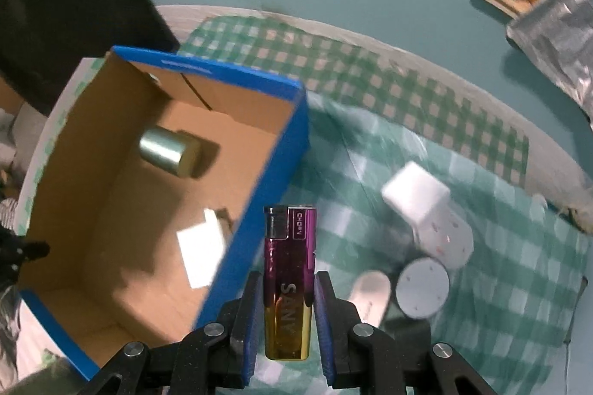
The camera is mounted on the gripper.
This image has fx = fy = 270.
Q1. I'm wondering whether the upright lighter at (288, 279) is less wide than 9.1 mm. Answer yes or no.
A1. No

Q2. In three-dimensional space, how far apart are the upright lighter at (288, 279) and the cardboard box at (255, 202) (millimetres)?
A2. Approx. 80 mm

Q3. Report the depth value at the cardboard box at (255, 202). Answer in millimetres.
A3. Approx. 179 mm

